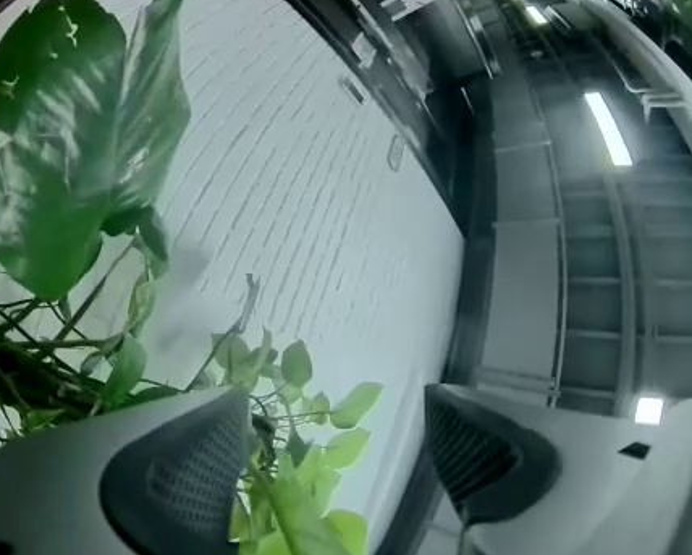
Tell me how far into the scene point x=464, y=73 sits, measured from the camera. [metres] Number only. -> 2.373
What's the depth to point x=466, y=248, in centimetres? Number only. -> 261.2
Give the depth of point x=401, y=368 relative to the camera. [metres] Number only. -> 1.609
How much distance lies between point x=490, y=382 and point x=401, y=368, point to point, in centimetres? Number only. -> 79.1
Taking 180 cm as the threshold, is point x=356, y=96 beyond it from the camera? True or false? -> False
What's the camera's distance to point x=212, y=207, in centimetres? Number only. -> 71.3
